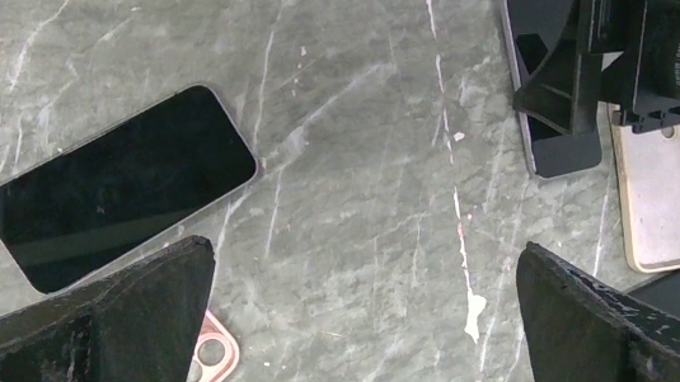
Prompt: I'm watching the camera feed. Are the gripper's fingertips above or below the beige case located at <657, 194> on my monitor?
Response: Below

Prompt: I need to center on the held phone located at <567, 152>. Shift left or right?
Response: Right

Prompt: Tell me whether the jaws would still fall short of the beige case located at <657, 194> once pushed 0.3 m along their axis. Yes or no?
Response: No

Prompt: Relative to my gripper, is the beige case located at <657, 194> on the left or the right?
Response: Right

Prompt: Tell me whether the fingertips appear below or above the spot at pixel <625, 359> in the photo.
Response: Above

